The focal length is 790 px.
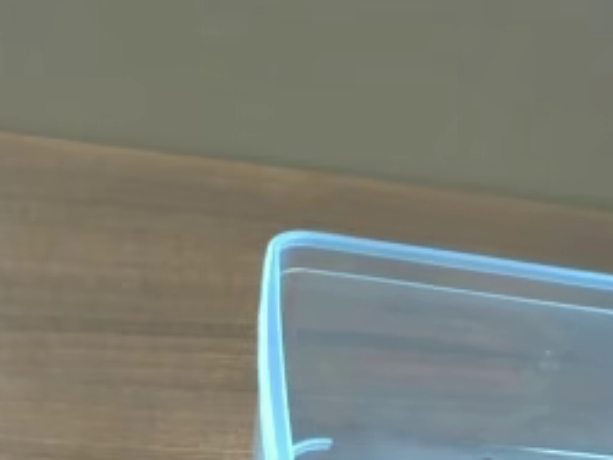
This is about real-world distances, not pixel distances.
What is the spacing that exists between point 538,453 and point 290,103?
331 mm

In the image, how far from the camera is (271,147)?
0.631 meters

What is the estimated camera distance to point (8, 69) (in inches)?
22.45

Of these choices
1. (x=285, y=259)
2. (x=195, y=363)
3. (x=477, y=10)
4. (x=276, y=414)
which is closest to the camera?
(x=276, y=414)

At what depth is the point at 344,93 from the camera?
618 millimetres

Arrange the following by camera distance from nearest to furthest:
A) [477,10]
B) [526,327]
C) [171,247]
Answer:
[526,327] → [171,247] → [477,10]

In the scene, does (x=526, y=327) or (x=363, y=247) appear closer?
(x=363, y=247)

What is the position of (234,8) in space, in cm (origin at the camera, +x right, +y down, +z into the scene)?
(-5.2, -15.7, 57.3)

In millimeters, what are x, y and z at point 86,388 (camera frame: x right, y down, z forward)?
(-104, 75, 365)

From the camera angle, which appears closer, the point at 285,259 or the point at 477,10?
the point at 285,259

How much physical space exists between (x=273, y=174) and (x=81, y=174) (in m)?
0.149

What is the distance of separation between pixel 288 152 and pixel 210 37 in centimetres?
10.9

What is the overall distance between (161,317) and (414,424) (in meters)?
0.147

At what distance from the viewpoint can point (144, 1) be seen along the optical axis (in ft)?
1.843

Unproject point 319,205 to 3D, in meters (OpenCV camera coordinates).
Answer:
(0.009, -0.017, 0.587)

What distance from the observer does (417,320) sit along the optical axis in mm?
346

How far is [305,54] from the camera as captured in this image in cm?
59.8

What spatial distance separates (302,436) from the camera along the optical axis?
364mm

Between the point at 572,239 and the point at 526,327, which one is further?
the point at 572,239

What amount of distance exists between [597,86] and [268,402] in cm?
50.6

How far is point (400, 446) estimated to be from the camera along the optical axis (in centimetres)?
37.4

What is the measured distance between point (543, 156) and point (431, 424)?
35.8 cm

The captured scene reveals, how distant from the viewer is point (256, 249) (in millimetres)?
513
